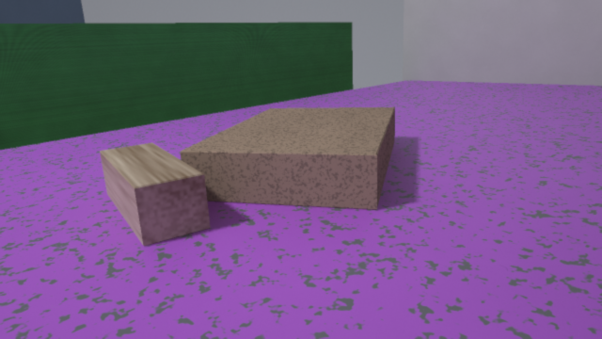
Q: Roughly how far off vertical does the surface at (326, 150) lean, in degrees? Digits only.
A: 88
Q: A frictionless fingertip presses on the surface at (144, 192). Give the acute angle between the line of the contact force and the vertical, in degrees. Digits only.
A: 90
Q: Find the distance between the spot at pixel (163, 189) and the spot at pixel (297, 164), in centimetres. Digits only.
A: 8.4
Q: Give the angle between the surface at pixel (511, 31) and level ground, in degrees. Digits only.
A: 90
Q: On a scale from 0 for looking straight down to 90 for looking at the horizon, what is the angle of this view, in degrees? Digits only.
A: 74
